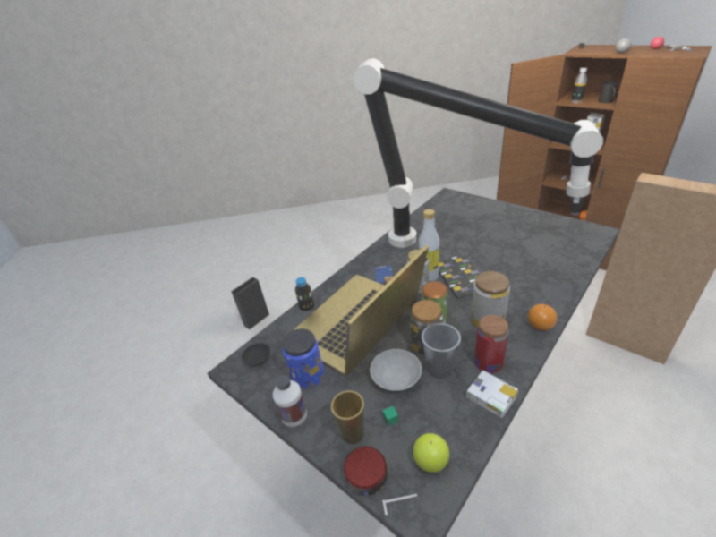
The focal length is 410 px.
1. In this picture, how far from the camera is the block seen at (390, 415)?
From the lens, the block seen at (390, 415) is about 88.6 centimetres away.
2. How do the jar seen at (490, 295) and the card seen at (382, 273) compare, which is closer to the camera?
Weighing the jar seen at (490, 295) against the card seen at (382, 273) for camera distance, the nearer is the jar.
3. Work out how far point (686, 55) is from the camera's viewpoint.
Point (686, 55) appears at a camera distance of 185.9 centimetres.
4. What's the distance from my viewpoint to the bottle seen at (303, 294)?
Measured from the camera, the bottle seen at (303, 294) is 118.3 centimetres away.
5. Let me know the depth of point (329, 382).
Point (329, 382) lies at roughly 100.4 centimetres from the camera.
